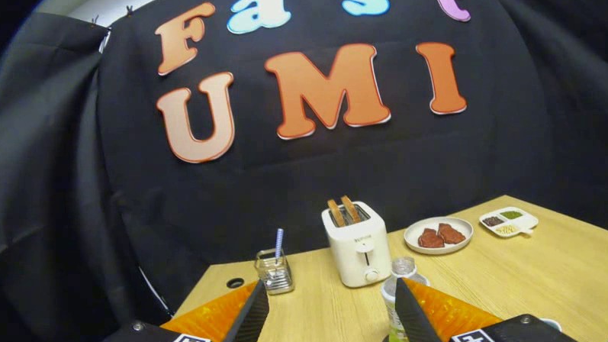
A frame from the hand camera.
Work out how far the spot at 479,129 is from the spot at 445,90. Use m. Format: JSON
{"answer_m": 0.209}
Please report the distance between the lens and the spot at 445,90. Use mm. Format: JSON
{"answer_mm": 711}
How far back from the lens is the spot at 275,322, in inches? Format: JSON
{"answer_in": 15.6}
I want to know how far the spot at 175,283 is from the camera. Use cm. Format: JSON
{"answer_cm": 77.1}
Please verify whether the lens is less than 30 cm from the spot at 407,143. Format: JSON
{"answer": false}
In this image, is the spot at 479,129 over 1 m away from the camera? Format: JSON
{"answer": false}
